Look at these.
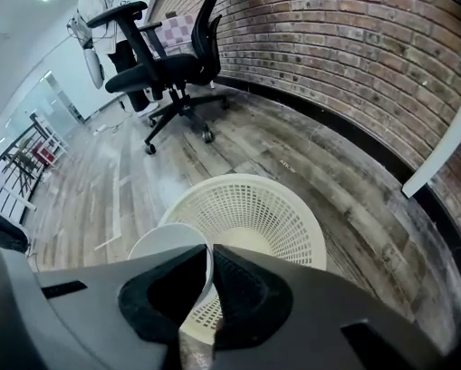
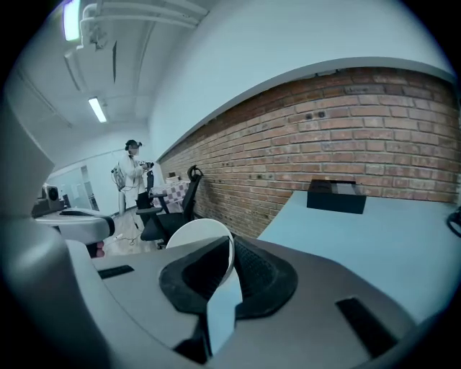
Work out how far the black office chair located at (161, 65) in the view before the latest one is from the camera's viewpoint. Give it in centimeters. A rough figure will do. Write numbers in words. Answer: Forty-two centimetres
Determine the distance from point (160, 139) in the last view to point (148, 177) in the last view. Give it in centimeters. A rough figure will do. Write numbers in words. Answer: One hundred twenty-three centimetres
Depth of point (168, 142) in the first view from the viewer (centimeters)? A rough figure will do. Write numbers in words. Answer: Eighty centimetres
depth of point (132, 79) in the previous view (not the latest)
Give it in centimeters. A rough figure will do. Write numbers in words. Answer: Forty-one centimetres
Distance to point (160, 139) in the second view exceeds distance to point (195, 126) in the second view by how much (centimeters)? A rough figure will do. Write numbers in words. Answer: One hundred eleven centimetres
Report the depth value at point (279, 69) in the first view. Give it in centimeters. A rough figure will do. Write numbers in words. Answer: Sixty-nine centimetres
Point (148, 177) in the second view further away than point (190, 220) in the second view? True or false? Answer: True
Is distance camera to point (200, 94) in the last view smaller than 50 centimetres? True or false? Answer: False
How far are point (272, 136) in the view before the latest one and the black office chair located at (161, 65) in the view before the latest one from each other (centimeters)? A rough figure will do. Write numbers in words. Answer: Sixty-three centimetres
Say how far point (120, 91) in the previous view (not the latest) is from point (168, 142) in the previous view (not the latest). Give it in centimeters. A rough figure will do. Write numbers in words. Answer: Forty-two centimetres
